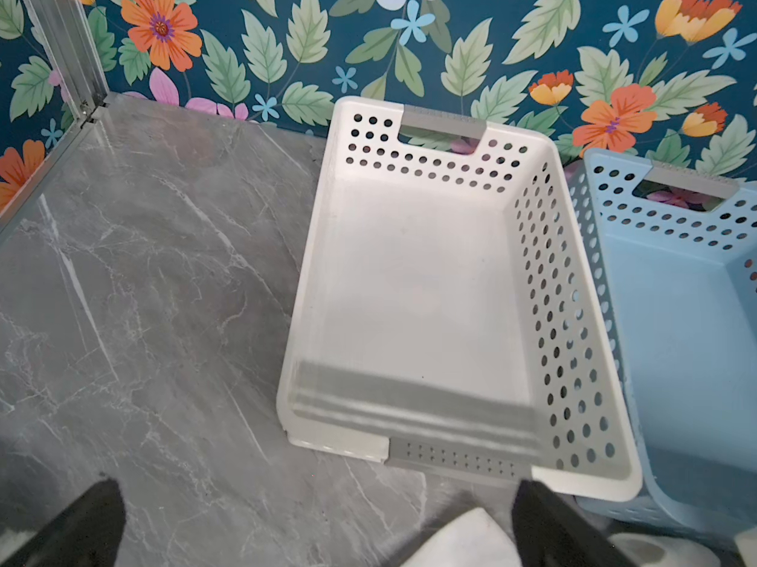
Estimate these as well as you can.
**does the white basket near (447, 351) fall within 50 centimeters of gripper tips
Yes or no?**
Yes

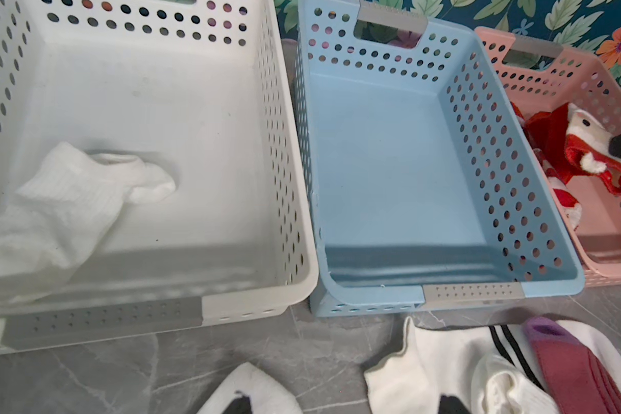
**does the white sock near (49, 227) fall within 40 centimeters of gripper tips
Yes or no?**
Yes

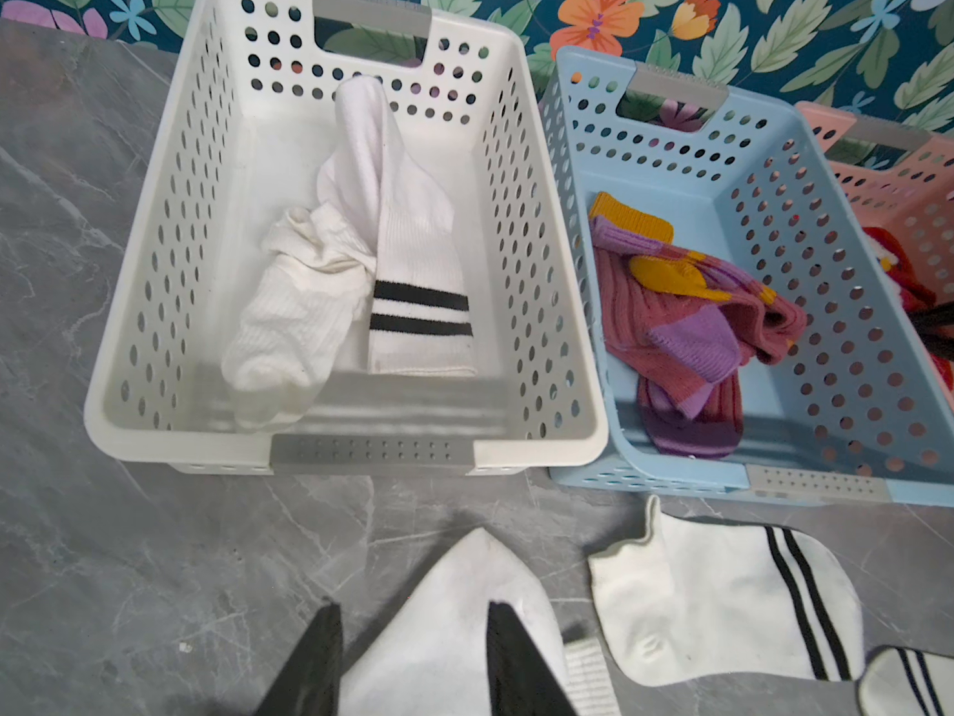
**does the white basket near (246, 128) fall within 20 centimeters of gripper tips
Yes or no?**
No

